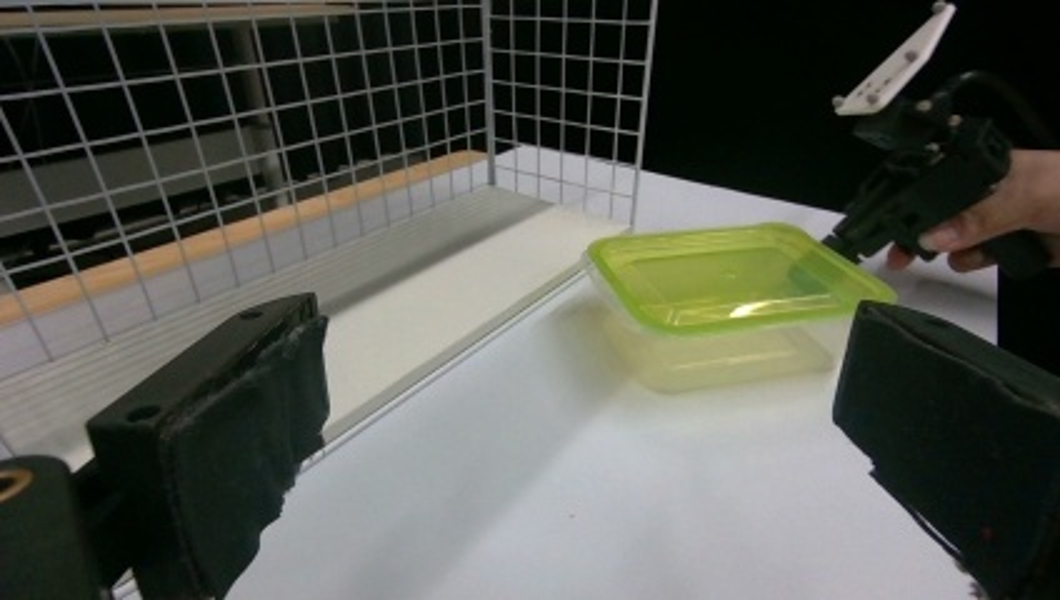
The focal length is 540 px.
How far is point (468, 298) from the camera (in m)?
0.35
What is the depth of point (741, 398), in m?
0.29
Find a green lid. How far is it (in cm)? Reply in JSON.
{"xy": [738, 278], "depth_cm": 35.7}
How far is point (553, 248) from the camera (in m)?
0.42
